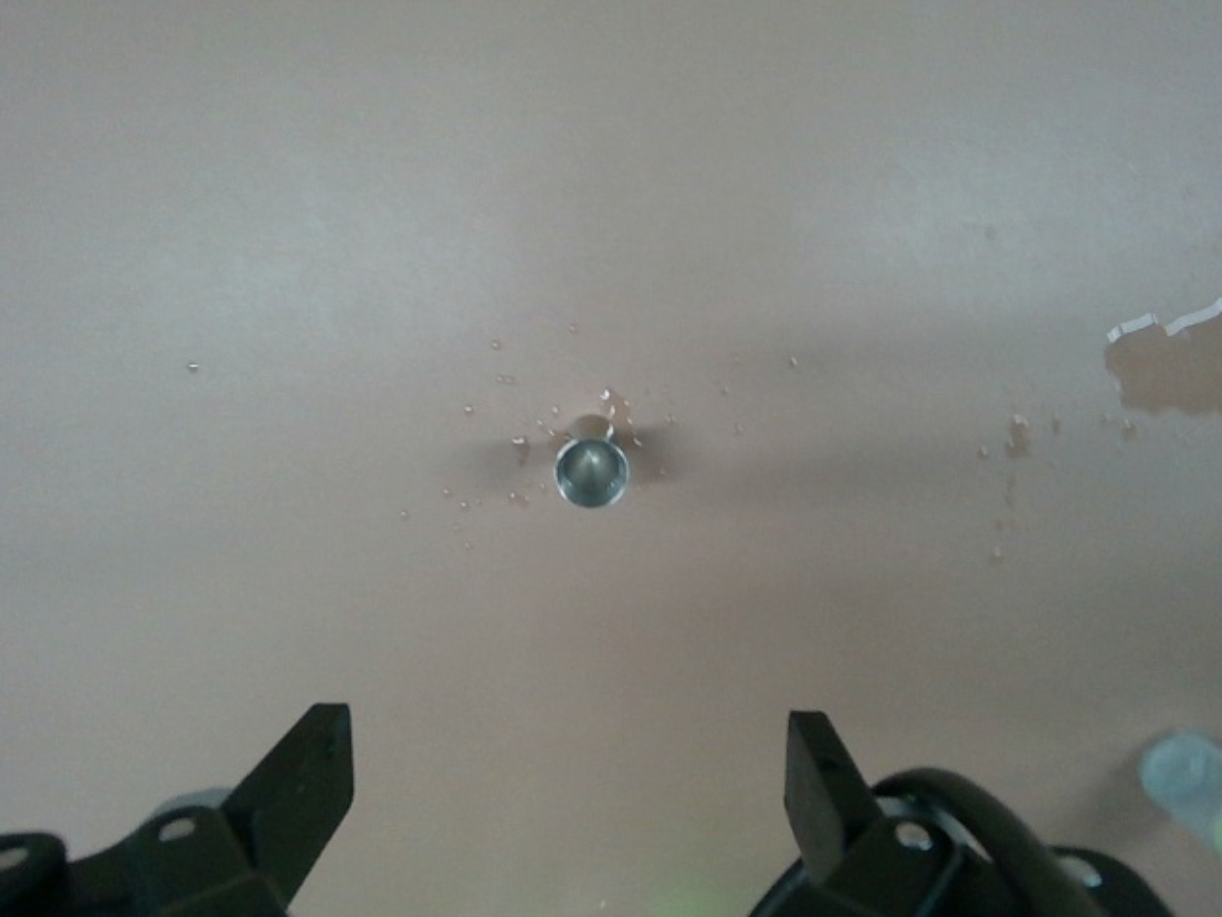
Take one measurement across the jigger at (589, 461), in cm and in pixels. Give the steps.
Real span: about 4.6 cm
Edge pixels: (556, 461), (627, 461)
Span in the image = 627 - 556 = 71 px
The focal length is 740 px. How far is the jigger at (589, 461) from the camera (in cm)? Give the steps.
Depth = focal length * real span / span in the image = 740 * 4.6 / 71 = 47.9 cm
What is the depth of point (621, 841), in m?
0.674
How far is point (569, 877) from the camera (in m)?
0.680
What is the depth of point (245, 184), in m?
0.542
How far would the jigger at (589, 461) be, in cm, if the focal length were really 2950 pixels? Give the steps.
Depth = focal length * real span / span in the image = 2950 * 4.6 / 71 = 191.1 cm
